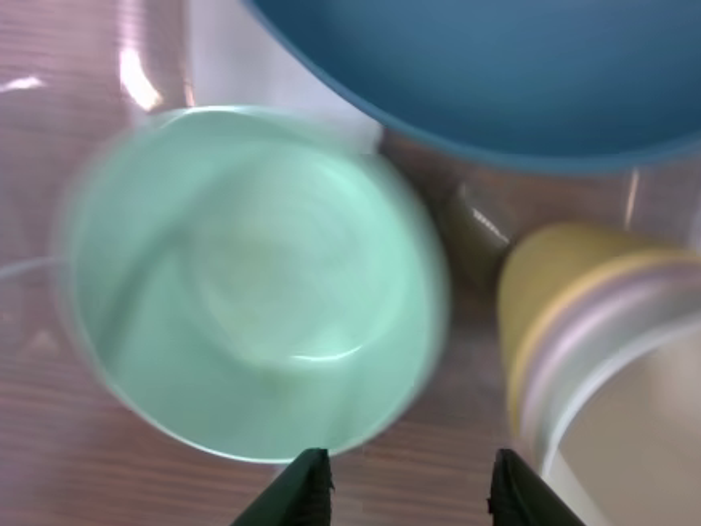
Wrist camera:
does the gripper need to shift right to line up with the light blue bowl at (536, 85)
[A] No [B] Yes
[B]
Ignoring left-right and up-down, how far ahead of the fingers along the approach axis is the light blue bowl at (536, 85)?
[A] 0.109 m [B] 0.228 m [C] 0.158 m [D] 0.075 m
[A]
